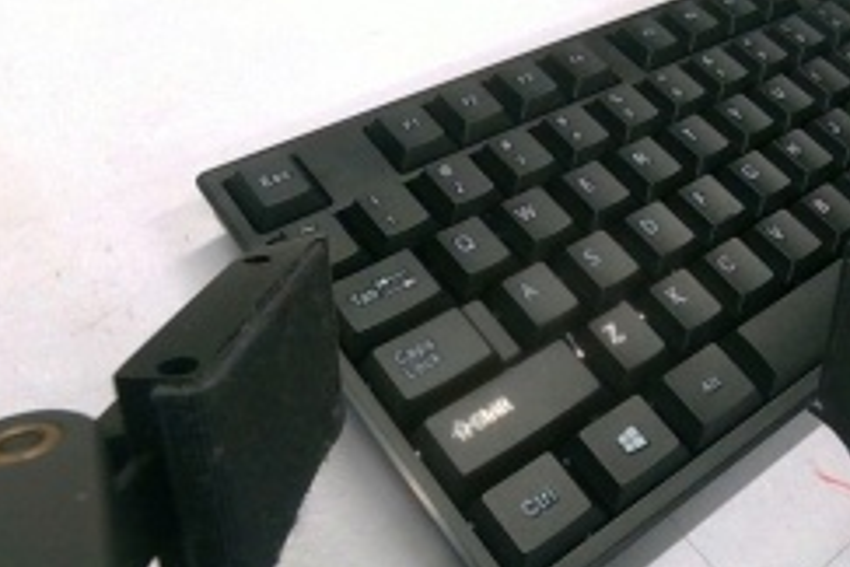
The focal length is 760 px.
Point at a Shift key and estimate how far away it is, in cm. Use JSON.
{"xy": [501, 421], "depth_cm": 15.2}
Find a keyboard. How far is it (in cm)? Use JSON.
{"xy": [585, 211], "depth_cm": 18.7}
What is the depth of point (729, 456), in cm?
16.1
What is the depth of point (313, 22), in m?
0.244
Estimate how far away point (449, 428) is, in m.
0.149
